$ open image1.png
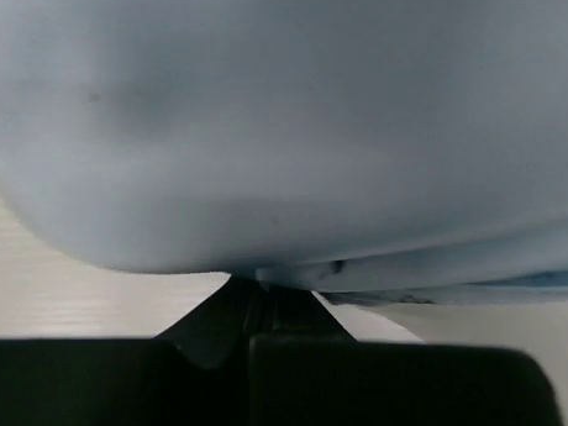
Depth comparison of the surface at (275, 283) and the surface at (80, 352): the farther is the surface at (275, 283).
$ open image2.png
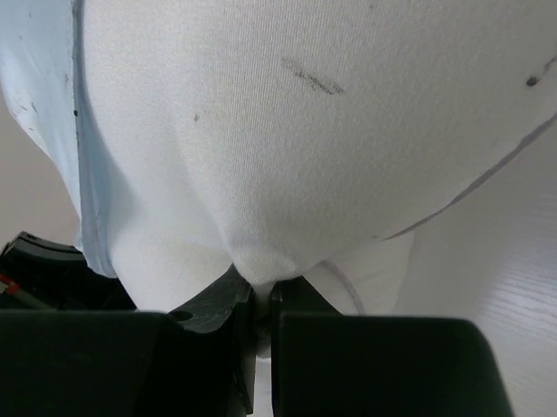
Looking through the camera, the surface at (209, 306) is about 8.2 centimeters away.
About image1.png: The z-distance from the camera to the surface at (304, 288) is 10.6 centimeters.
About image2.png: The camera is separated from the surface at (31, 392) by 3.0 centimeters.
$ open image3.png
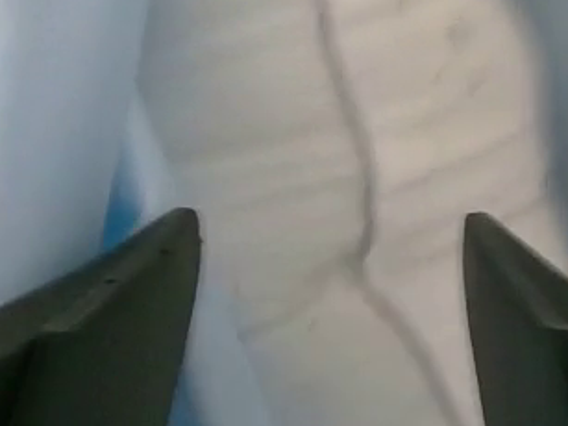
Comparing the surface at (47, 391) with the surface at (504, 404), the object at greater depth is the surface at (504, 404).
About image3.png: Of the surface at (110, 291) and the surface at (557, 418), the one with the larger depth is the surface at (110, 291).
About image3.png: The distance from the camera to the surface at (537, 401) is 8.5 centimeters.
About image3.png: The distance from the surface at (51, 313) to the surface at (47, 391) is 1.6 centimeters.
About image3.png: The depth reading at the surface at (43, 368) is 8.0 centimeters.
